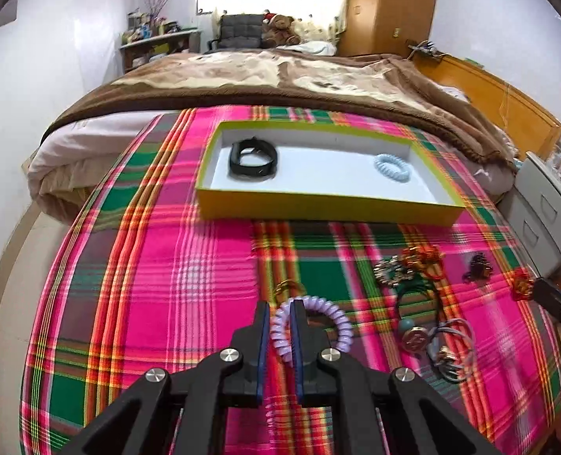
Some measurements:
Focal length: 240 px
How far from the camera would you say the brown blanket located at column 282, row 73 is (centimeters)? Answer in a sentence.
From the lens, the brown blanket located at column 282, row 73 is about 96.8 cm away.
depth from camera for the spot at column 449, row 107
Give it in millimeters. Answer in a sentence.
The z-distance from the camera to the spot at column 449, row 107 is 827 mm.
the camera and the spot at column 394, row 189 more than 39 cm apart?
No
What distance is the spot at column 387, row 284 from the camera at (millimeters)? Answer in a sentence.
In camera coordinates, the spot at column 387, row 284 has a depth of 179 mm.
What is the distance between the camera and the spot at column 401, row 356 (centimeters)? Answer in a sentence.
Along the camera's viewing axis, the spot at column 401, row 356 is 13.8 cm out.
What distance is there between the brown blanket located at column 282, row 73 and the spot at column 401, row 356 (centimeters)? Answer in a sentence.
The 3D distance between the brown blanket located at column 282, row 73 and the spot at column 401, row 356 comes to 116.5 cm.
